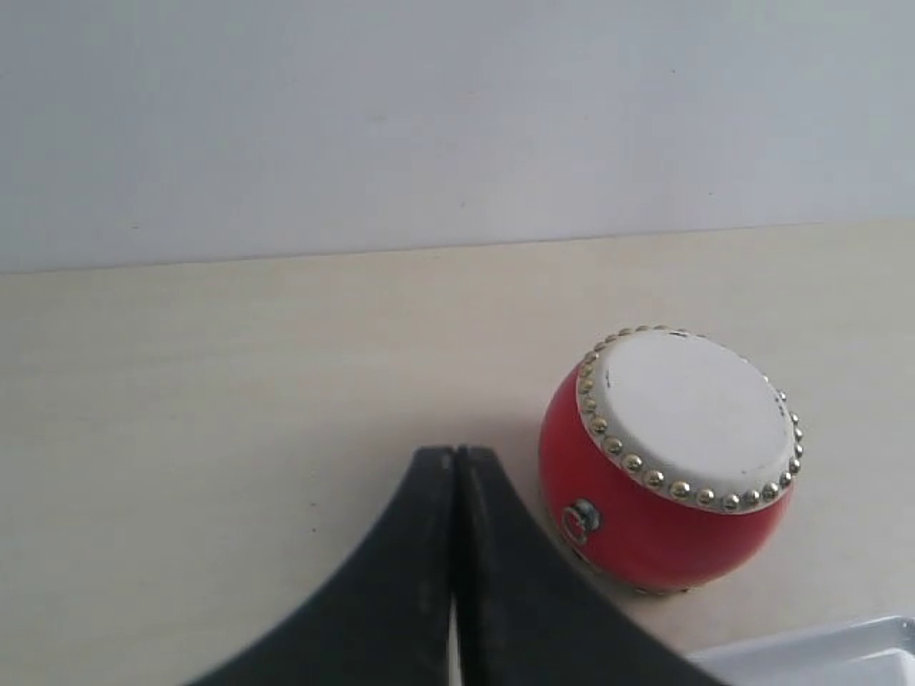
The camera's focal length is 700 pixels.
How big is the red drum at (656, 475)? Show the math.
True span ~ 15.0 cm
Edges: (603, 569), (728, 351)
Span in pixels = sqrt((728 - 603)**2 + (569 - 351)**2) = 251 px
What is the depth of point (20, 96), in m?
0.463
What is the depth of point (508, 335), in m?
0.576
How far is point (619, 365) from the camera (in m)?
0.408
